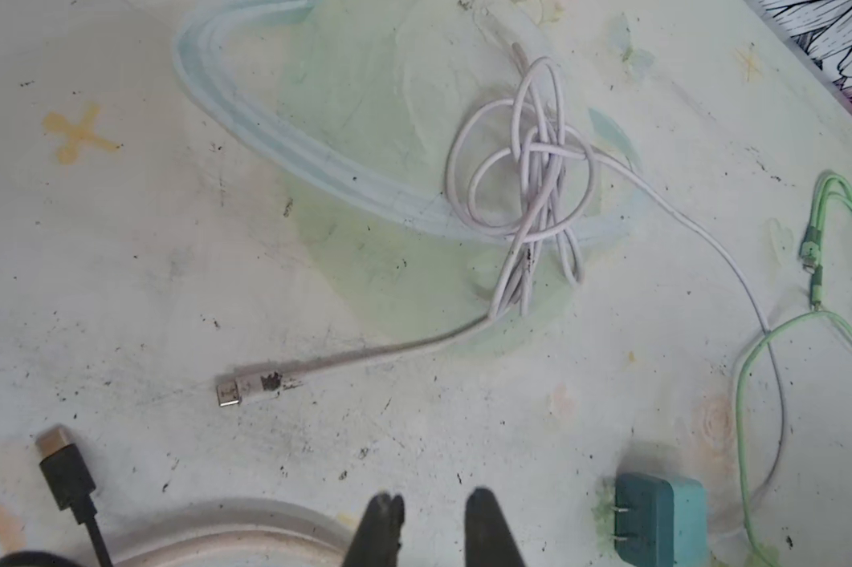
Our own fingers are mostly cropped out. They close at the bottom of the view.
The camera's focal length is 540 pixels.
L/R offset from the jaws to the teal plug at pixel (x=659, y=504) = right: 0.118 metres
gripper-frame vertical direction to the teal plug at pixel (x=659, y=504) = down
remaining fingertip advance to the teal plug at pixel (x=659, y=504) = 0.123 metres
